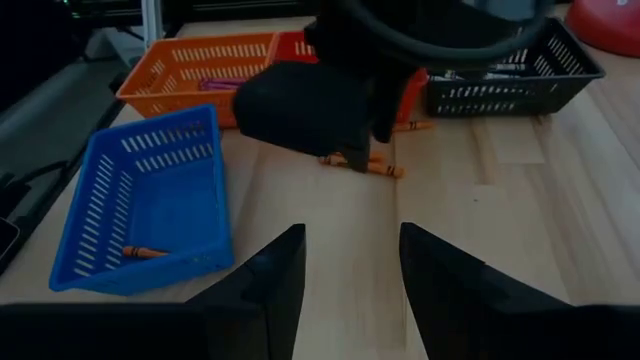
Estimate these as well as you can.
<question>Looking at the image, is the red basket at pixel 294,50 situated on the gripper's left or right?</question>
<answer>Left</answer>
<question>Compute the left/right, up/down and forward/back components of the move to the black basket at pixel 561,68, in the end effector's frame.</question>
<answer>Right 228 mm, then up 48 mm, then forward 246 mm</answer>
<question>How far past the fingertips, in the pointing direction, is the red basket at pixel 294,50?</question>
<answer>About 311 mm</answer>
